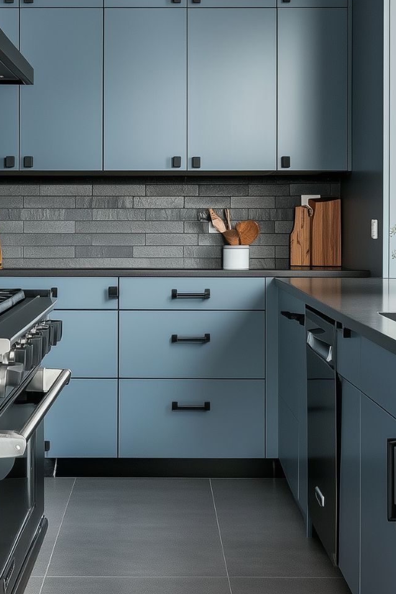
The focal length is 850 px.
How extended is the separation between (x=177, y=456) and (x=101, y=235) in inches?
46.1

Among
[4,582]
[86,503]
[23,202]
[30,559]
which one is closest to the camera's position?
[4,582]

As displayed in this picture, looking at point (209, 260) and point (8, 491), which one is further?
point (209, 260)

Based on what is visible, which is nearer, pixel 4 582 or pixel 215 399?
pixel 4 582

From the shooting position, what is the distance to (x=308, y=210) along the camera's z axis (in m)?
4.13

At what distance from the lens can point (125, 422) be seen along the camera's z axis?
3698 millimetres

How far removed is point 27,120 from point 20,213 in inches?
20.8

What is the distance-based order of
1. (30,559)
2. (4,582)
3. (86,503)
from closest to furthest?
(4,582) < (30,559) < (86,503)

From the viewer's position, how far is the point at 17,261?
4.19 m

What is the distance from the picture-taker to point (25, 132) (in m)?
3.86

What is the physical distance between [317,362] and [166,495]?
113cm

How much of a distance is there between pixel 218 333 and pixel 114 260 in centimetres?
80

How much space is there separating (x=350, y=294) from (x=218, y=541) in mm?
963

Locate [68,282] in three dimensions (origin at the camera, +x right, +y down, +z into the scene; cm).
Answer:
(-55, -6, 362)

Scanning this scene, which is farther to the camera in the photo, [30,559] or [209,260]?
[209,260]

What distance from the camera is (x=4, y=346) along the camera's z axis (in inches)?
68.0

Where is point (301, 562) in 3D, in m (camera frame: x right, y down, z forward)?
(0.33, 0.84, 2.80)

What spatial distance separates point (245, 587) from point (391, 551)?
2.78 ft

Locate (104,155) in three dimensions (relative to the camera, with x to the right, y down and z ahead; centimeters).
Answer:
(-43, -65, 387)

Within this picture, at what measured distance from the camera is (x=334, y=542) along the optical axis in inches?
97.4

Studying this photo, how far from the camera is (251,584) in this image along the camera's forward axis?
262cm

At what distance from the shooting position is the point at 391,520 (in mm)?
1786

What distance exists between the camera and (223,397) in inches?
146
